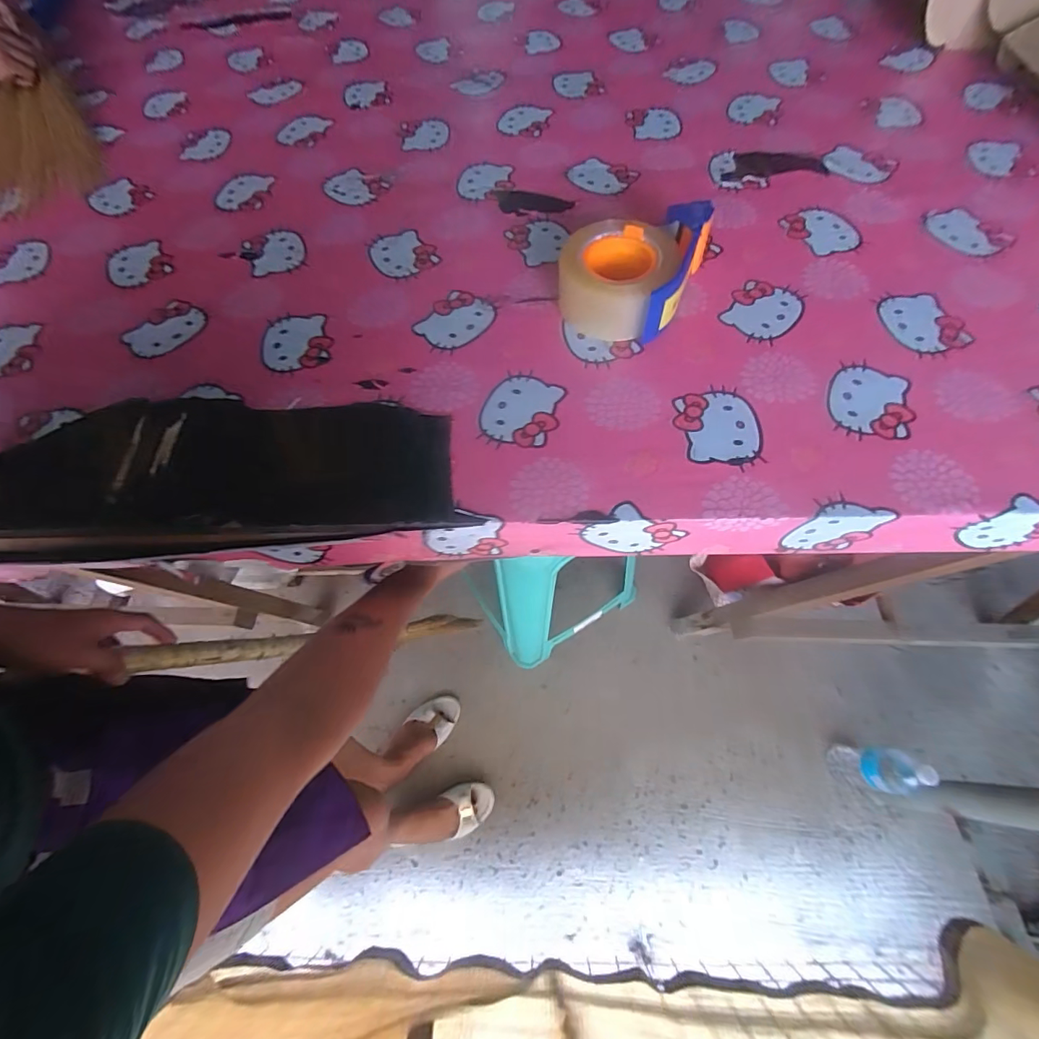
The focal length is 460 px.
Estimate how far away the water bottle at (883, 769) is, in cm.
93.7
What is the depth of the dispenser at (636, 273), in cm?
47.0
